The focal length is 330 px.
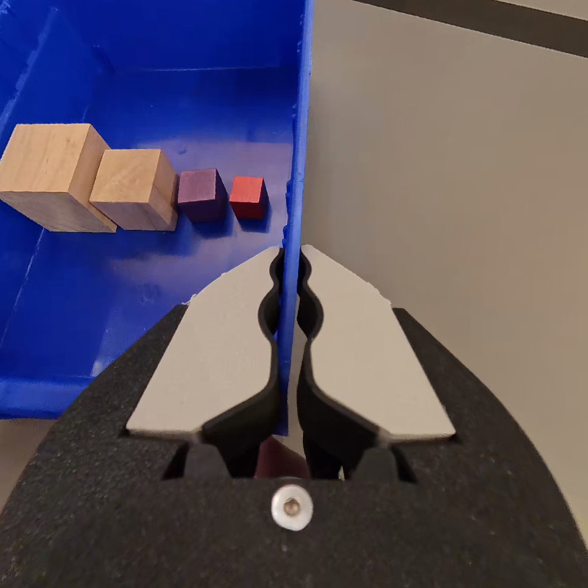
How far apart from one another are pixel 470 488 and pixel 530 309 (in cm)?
19.9

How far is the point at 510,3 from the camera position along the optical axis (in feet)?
0.98

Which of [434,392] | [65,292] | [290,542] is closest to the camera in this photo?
[290,542]

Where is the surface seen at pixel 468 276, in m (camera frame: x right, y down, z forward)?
(0.115, -0.012, 0.222)

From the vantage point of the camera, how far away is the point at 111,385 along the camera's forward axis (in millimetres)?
72

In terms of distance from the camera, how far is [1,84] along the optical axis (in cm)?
20.6

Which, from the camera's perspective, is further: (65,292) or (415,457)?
(65,292)

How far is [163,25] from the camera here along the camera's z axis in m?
0.25

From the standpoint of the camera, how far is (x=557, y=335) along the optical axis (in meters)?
0.21

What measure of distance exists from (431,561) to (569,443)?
0.662 ft

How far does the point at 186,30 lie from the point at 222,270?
0.20m

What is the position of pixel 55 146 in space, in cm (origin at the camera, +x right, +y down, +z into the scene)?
(-14.4, -8.9, 19.5)

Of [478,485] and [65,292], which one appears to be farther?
[65,292]

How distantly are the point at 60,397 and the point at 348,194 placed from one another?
0.21 meters

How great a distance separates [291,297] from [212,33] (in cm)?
25.5

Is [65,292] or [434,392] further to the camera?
[65,292]

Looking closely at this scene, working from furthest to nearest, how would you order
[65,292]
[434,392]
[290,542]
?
[65,292]
[434,392]
[290,542]

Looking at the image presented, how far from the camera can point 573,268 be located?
0.22m

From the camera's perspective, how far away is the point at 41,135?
19.8 cm

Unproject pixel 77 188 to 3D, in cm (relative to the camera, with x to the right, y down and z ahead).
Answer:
(-12.8, -6.3, 19.3)

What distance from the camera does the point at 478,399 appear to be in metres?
0.07

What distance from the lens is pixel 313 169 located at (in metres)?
0.25

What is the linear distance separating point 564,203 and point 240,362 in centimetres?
27.0
